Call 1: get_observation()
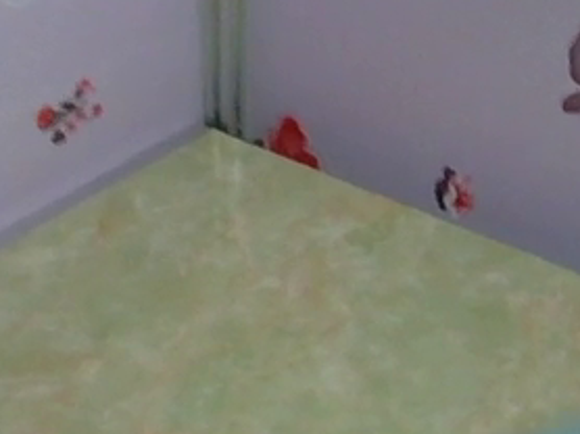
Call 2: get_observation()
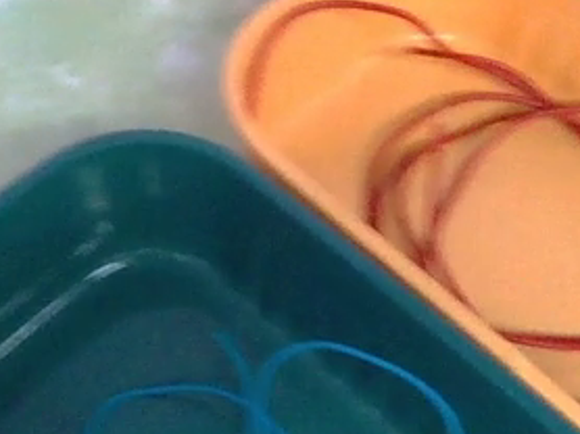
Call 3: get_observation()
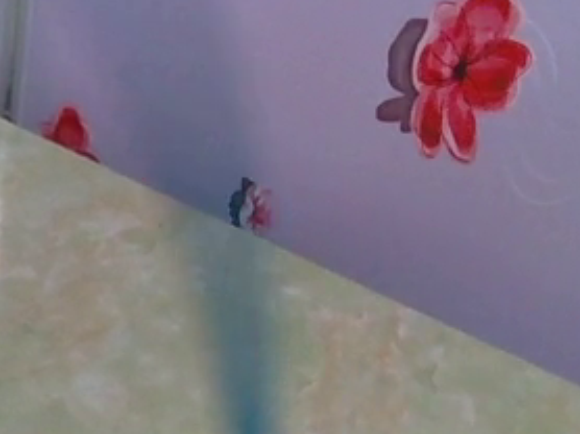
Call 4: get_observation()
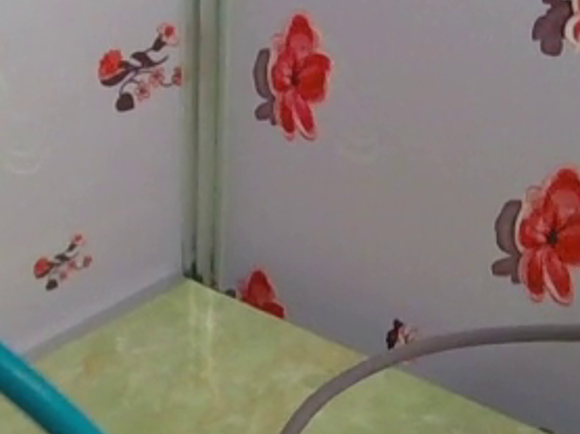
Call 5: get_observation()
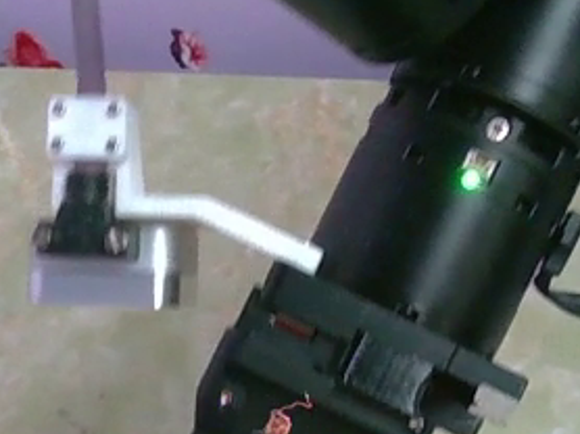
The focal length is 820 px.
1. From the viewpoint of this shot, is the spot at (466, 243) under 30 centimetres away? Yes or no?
yes
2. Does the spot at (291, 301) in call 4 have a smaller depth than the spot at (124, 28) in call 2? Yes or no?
no
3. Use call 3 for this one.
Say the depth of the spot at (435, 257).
approximately 57.8 centimetres
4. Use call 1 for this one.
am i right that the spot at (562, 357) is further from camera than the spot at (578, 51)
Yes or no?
no
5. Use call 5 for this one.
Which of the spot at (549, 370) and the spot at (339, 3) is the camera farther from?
the spot at (549, 370)
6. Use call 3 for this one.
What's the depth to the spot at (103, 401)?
approximately 37.3 centimetres
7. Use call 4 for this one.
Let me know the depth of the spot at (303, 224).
approximately 83.3 centimetres
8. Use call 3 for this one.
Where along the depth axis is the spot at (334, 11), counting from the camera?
approximately 56.0 centimetres
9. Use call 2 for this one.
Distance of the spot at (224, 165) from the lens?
approximately 27.4 centimetres
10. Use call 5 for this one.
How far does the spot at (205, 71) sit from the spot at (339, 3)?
approximately 63.6 centimetres
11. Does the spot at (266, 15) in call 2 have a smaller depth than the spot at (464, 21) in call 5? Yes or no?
no
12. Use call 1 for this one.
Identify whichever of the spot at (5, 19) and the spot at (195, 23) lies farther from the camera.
the spot at (195, 23)
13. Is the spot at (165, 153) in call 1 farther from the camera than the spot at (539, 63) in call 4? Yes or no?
yes
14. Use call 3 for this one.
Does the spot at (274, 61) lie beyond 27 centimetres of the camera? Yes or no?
yes
